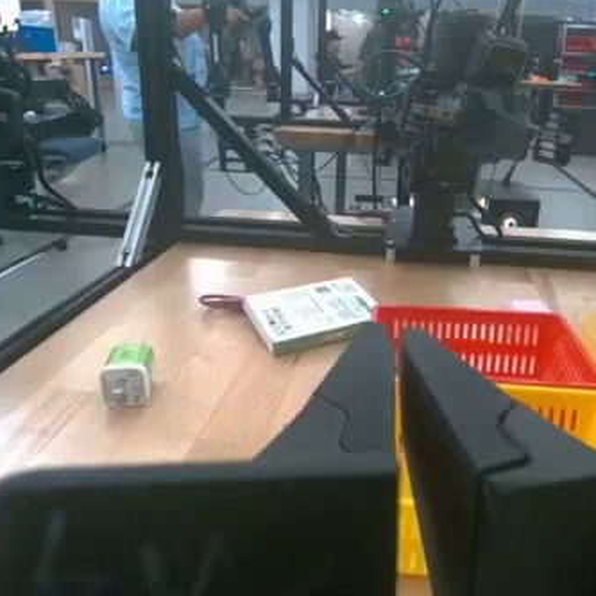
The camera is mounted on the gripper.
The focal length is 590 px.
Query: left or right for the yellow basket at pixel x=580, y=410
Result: right
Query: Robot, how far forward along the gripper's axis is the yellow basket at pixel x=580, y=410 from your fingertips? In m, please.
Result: about 0.213 meters
